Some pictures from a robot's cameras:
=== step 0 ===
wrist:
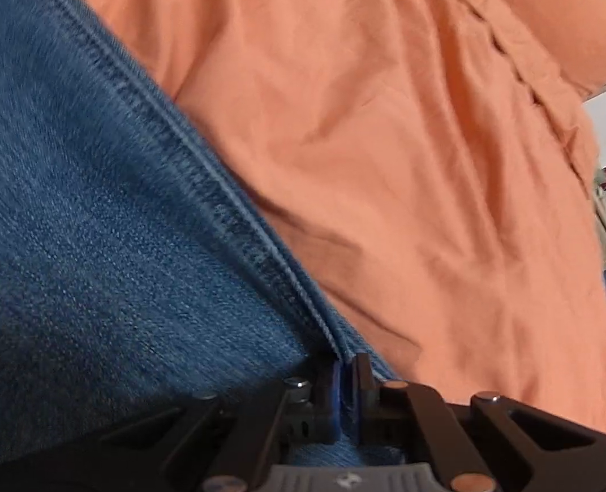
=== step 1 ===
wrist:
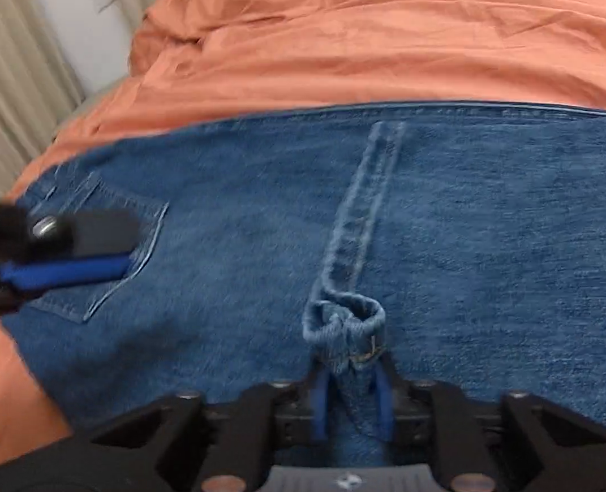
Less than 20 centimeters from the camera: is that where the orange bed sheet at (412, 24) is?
No
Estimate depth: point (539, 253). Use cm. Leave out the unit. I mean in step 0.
30.5
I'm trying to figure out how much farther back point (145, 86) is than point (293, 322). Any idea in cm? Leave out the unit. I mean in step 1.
45.1
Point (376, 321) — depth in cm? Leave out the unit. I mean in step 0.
18.4
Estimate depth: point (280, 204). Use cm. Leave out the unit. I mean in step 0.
16.8
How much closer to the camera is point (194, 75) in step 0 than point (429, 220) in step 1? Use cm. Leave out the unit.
5.0
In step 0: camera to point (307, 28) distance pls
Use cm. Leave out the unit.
22.4
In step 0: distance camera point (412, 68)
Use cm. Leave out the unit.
27.4
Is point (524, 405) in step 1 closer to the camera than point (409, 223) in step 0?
Yes
